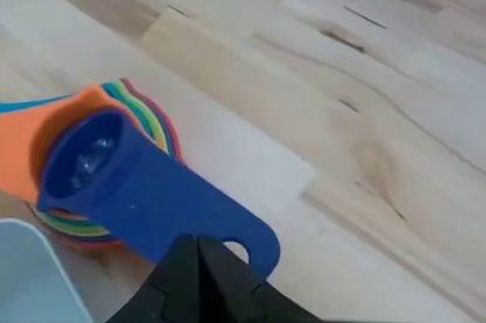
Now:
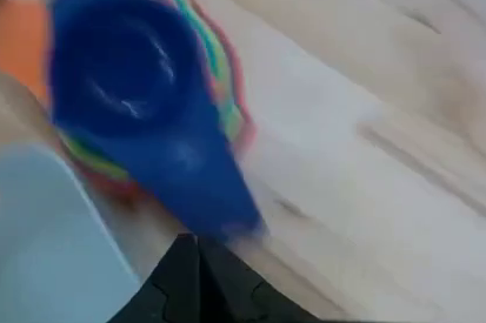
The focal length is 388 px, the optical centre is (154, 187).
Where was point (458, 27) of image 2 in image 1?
[376, 109]
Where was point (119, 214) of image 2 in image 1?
[92, 271]
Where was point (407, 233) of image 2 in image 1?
[344, 286]
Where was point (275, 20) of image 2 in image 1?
[227, 101]
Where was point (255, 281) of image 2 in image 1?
on the gripper
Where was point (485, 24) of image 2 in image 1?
[397, 107]
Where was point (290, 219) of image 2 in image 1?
hidden
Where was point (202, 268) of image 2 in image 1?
on the gripper
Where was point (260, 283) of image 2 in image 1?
on the gripper
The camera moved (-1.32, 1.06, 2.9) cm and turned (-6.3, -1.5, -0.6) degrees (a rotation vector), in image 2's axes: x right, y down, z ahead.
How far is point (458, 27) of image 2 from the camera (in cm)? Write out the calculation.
Match in image 1: (376, 109)
Lens distortion: too large to triangulate
Estimated depth ≈ 19.5 cm
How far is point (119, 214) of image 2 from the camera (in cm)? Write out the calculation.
Match in image 1: (92, 271)
Lens distortion: small
Corrected for the turn = (92, 271) rotated by (6.3, 1.5, 0.6) degrees = (103, 226)
Disparity in x = 103 - 119 = -16 px
Pixels from centre = 103 - 154 = -51 px
Depth = (focal length * move right - pixels from centre * move ahead) / disparity = (388 * (-1.32) - (-51) * 2.9) / (-16) = (-512.16 - (-147.9)) / (-16) = -364.26 / (-16) = 22.8 cm
